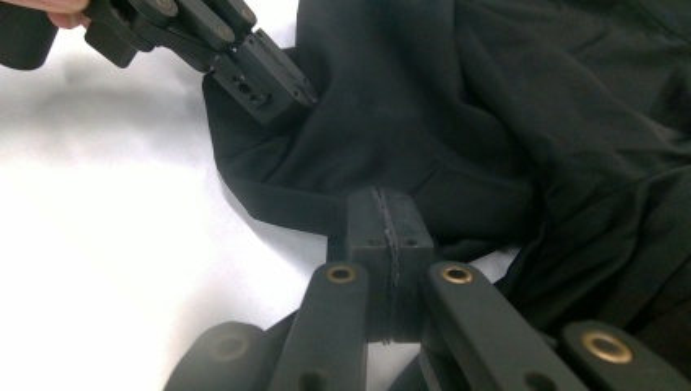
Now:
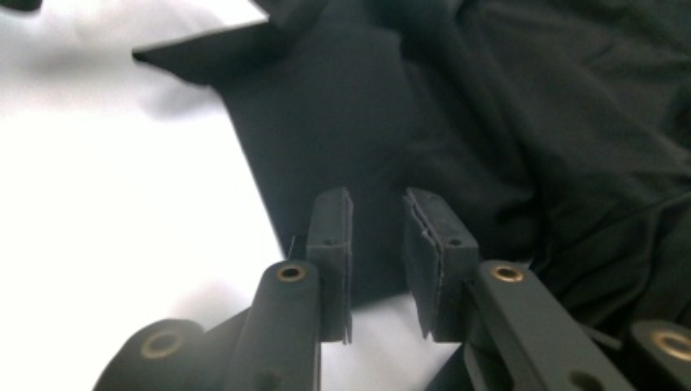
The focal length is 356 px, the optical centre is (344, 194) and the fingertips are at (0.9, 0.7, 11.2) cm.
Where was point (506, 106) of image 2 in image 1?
[492, 93]
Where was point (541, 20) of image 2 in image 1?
[534, 9]
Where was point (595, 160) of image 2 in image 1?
[580, 139]
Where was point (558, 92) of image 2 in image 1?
[545, 77]
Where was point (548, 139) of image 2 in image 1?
[536, 121]
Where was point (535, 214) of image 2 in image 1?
[530, 195]
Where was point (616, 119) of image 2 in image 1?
[602, 101]
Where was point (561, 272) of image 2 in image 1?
[554, 248]
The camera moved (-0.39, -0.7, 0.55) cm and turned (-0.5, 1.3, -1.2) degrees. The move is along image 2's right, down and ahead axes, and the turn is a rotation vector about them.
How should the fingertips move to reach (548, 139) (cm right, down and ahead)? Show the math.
In image 1: (536, 121)
Lens distortion: small
Corrected for the turn = (536, 121) rotated by (0.5, -1.3, 1.2) degrees = (528, 123)
Shift in x = 528 − 548 = -20 px
Pixels from centre = 528 − 344 = 184 px
Depth = (focal length × move right − pixels from centre × move ahead) / shift = (356 × (-0.39) − 184 × 0.55) / (-20) = (-138.84 − 101.2) / (-20) = -240.04 / (-20) = 12.0 cm
Right of the camera = (x − centre x) × depth / focal length = (548 − 344) × 12.0 / 356 = 6.9 cm
Down from the camera = (y − centre y) × depth / focal length = (139 − 194) × 12.0 / 356 = -1.9 cm
Offset = (right, down, depth) − fingertips = (6.9, -1.9, 12.0) − (0.9, 0.7, 11.2) = (6.0, -2.6, 0.8) cm
Is that point where the fingertips would close? no
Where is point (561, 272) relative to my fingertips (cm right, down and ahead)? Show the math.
In image 1: (554, 248)
Lens distortion: small
Corrected for the turn = (554, 248) rotated by (0.5, -1.3, 1.2) degrees = (542, 248)
Shift in y = 248 − 272 = -24 px
Pixels from centre = 248 − 194 = 54 px
Depth = (focal length × move down − pixels from centre × move ahead) / shift = (356 × (-0.7) − 54 × 0.55) / (-24) = (-249.2 − 29.7) / (-24) = -278.9 / (-24) = 11.6 cm
Right of the camera = (x − centre x) × depth / focal length = (561 − 344) × 11.6 / 356 = 7.1 cm
Down from the camera = (y − centre y) × depth / focal length = (272 − 194) × 11.6 / 356 = 2.5 cm
Offset = (right, down, depth) − fingertips = (7.1, 2.5, 11.6) − (0.9, 0.7, 11.2) = (6.2, 1.8, 0.4) cm
Is that point where the fingertips would close? no
